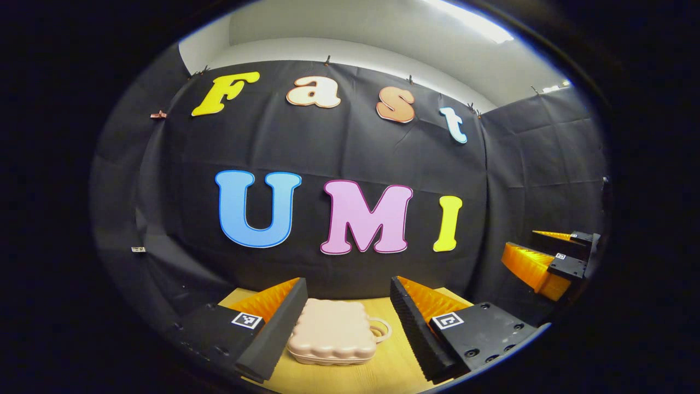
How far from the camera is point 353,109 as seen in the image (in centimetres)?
66.6

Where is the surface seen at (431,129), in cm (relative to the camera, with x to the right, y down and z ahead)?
(39.6, -41.5, 77.8)

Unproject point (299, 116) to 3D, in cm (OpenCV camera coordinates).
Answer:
(-21.2, -37.5, 60.3)

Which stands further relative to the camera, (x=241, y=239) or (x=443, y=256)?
(x=443, y=256)

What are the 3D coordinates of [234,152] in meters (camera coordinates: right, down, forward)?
(-0.444, -0.206, 0.530)

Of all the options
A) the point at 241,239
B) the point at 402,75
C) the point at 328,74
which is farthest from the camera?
the point at 402,75

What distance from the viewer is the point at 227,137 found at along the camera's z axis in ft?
1.708

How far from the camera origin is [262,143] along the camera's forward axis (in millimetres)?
563

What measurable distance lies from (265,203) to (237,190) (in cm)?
12.4

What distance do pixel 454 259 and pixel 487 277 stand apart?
1.078 feet

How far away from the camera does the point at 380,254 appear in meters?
0.672

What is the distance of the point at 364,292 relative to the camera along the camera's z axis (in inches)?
27.29

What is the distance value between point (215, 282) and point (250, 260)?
1.079ft

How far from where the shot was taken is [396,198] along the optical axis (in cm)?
67.7

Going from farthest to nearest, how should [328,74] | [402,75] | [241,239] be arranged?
[402,75]
[328,74]
[241,239]

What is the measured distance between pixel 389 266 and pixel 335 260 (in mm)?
235

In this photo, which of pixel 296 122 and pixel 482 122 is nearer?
pixel 296 122

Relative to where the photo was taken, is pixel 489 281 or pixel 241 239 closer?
pixel 241 239

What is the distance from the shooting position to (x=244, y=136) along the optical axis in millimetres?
542

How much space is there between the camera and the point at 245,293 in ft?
2.084

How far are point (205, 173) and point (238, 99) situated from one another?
39.5cm

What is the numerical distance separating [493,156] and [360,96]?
37.54 inches

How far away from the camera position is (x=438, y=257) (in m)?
0.745
